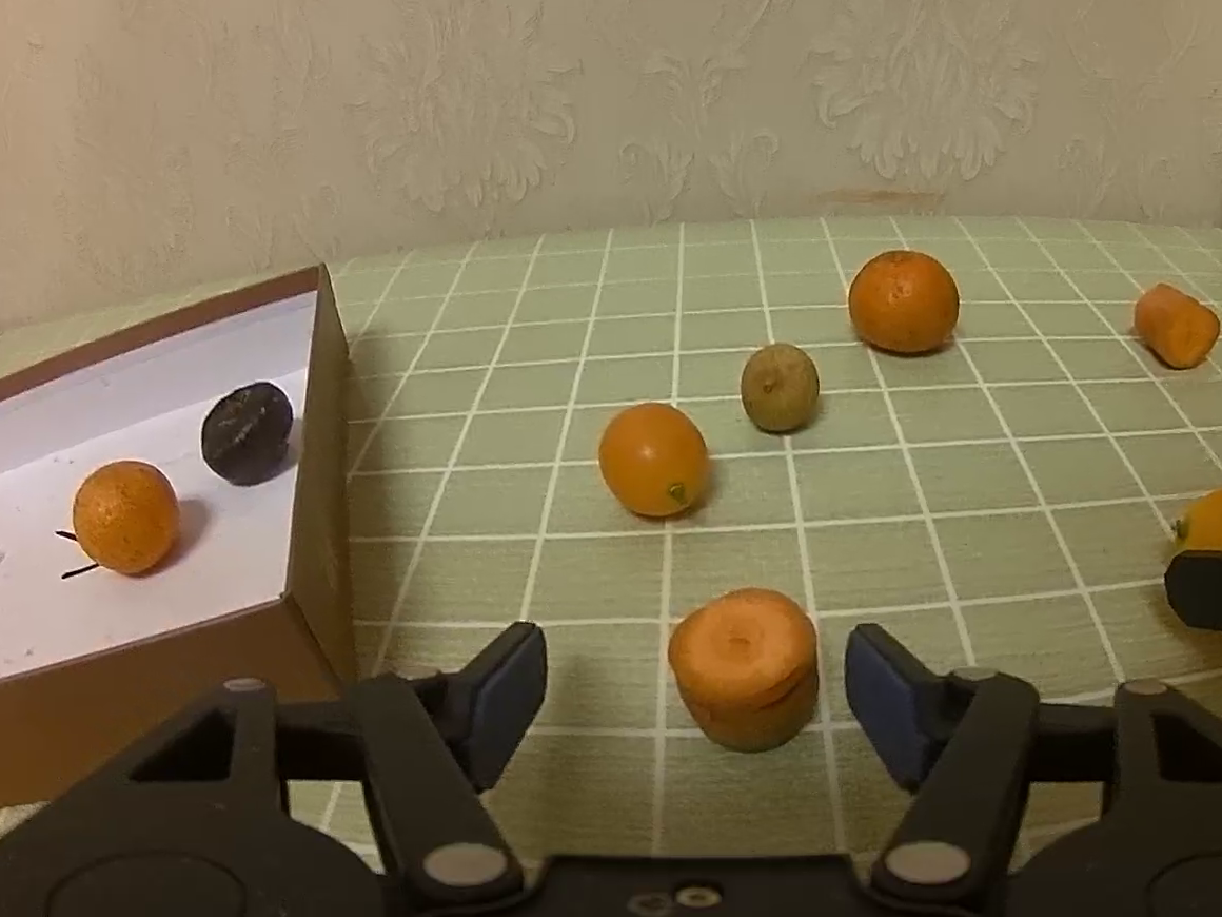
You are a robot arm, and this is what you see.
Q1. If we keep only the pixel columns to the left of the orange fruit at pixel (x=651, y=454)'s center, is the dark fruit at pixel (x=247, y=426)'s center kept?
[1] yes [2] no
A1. 1

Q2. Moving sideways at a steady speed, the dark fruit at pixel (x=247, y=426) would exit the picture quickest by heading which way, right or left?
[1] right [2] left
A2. 2

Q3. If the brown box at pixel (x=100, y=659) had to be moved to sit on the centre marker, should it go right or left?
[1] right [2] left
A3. 1

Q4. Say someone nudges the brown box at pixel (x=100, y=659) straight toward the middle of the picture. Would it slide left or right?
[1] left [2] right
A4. 2

